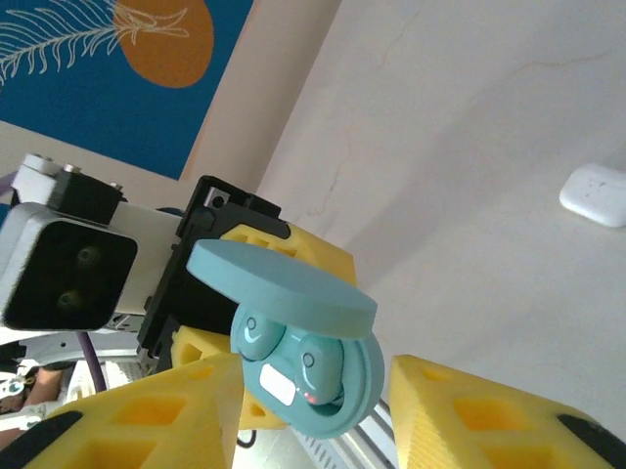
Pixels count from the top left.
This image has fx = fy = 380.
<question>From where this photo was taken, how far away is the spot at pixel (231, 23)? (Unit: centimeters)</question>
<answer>66.7</answer>
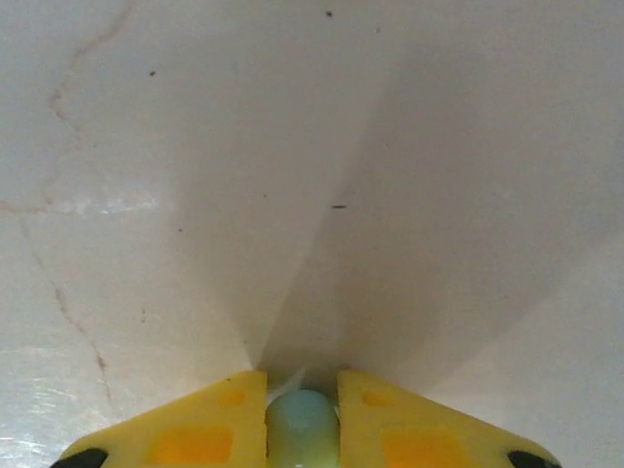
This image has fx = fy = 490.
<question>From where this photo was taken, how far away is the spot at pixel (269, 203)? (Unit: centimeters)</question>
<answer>7.1</answer>
